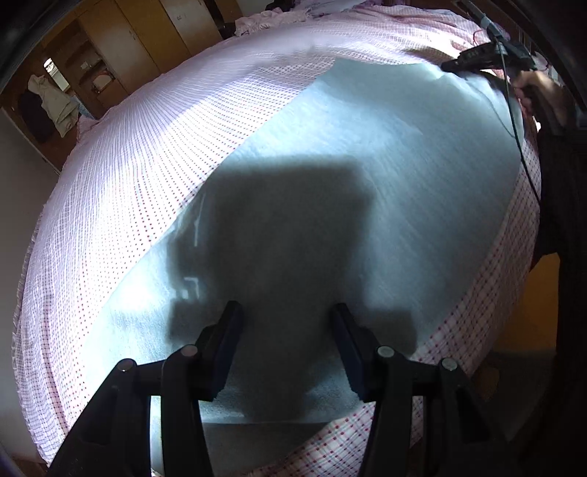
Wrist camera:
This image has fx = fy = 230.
dist the checked bedsheet located at 128,165 to the surface at 206,319? I need it in inches. A rough figure will do.
9 inches
The checked bedsheet located at 128,165 vs the surface at 206,319, which is nearer the lens?
The surface at 206,319
How long would a straight line from the surface at 399,111 to the surface at 214,417 be? I need it in inches. A rough figure will do.
10 inches
Work out whether the surface at 217,161 or the surface at 249,288 is the more distant one.
The surface at 217,161
How far does the surface at 307,201 sit from the surface at 217,161? I need it in inches. A rough figure will do.
3 inches
Compare the surface at 399,111 with the surface at 214,417: which one is closer to the camera?
The surface at 214,417
the surface at 217,254 further than 4 inches from cam
(Y/N)
Y
What's the distance between the surface at 249,288 and the surface at 217,254? I need it in inches. A rough figure will do.
1 inch
